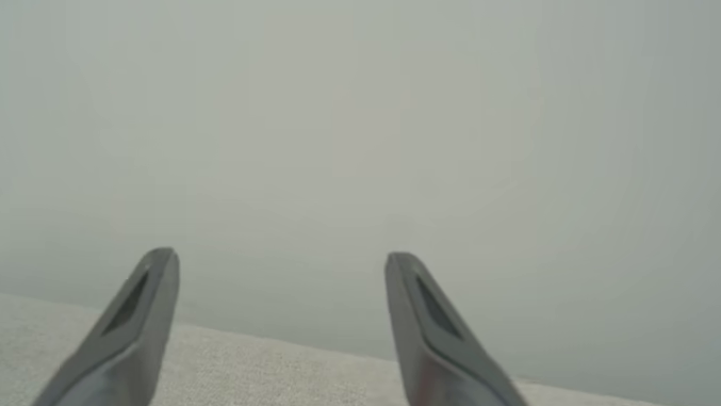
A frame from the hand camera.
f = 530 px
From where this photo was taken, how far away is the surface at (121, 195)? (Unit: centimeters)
65.8 cm.

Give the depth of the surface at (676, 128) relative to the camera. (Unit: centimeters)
52.0 cm.

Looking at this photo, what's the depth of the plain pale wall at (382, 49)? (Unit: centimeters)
53.6 cm.

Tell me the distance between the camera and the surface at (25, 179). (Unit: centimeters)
68.5 cm.

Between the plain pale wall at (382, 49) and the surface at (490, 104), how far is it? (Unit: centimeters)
11.7 cm.

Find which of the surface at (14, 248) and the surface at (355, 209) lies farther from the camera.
The surface at (14, 248).

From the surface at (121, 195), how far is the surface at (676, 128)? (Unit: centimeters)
61.3 cm.

